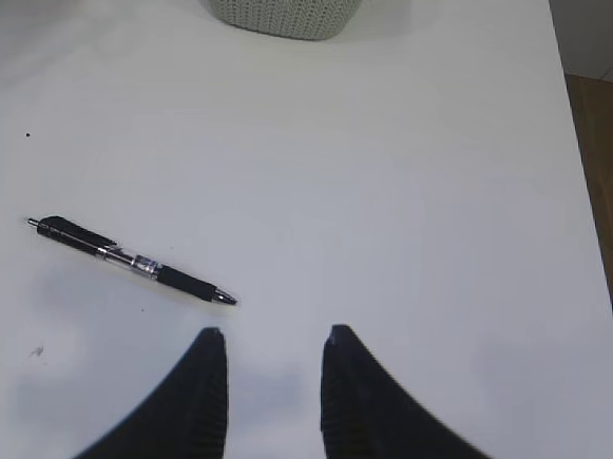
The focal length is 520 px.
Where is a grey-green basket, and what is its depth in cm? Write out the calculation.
Location: (311, 20)
Edges: (221, 20), (348, 20)
Size in pixels = 348 − 221 = 127 px
Real size ≈ 10.9 cm
Depth = focal length × real size ÷ size in pixels = 520 × 10.9 ÷ 127 = 44.6 cm
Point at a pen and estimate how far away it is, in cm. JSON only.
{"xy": [56, 227], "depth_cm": 33.9}
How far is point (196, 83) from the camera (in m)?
0.419
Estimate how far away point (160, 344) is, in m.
0.325
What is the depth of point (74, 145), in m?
0.378
